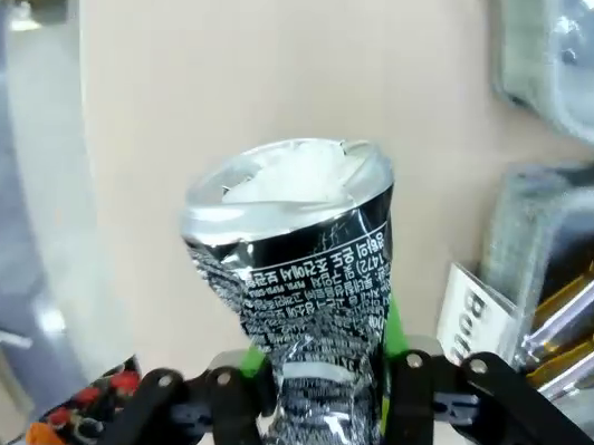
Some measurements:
Depth of the crushed black can @ (302, 277) from the viewer? Answer: 9.2cm
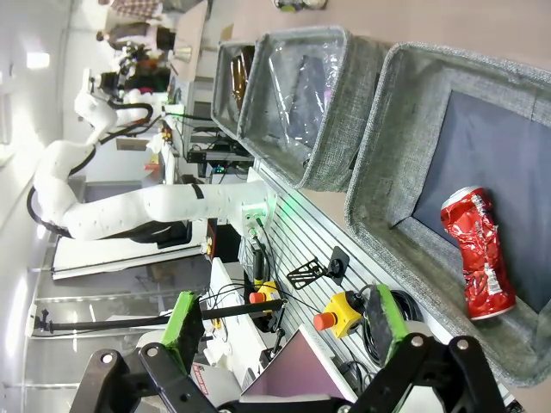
Depth of the red can @ (479, 253) from the viewer? Answer: 24.7cm
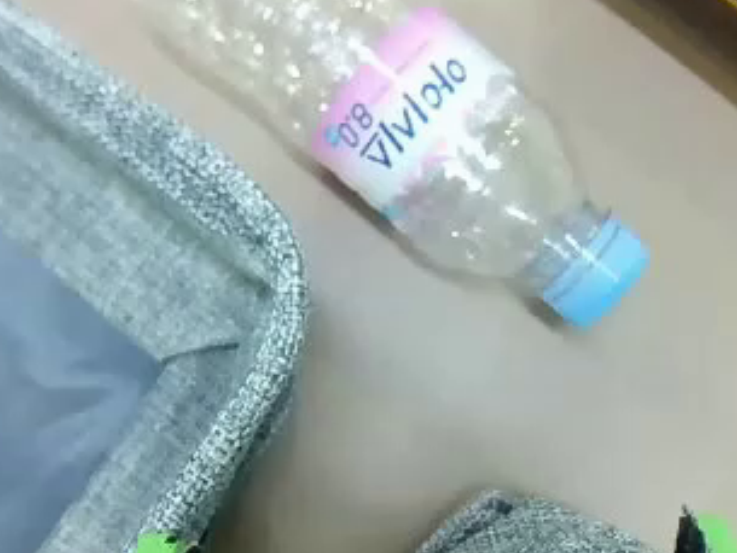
Depth of the spot at pixel (187, 278) from the viewer? Answer: 23.5cm
